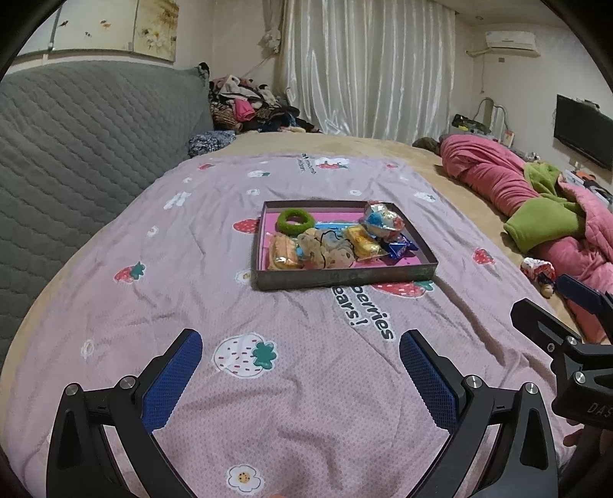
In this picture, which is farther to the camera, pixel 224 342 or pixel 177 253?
pixel 177 253

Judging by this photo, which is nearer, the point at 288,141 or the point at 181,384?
the point at 181,384

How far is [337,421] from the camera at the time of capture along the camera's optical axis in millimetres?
191

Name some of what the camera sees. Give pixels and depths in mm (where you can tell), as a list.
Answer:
- green ring (295, 221)
- grey quilted headboard (77, 145)
- orange snack pack (282, 255): 352 mm
- shallow dark tray (345, 276): 348 mm
- yellow snack pack (363, 242): 394 mm
- beige scrunchie (326, 251): 357 mm

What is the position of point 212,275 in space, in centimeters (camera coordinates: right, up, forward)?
(-14.2, -2.0, 35.4)

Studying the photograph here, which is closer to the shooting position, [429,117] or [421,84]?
[421,84]

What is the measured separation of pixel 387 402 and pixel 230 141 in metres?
1.447

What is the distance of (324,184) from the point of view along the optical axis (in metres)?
0.642

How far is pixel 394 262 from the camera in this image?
1.301 ft

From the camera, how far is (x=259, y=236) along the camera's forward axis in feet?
1.345

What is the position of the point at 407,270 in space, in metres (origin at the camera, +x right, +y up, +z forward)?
(0.167, -0.012, 0.355)

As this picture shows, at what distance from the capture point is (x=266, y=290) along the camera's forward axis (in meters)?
0.343

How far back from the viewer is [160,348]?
9.46 inches

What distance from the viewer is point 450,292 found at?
330mm

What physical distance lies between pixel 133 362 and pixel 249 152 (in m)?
1.019

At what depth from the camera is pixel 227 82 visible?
1.487 m

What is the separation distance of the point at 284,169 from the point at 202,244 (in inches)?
17.30

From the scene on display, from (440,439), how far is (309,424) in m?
0.139
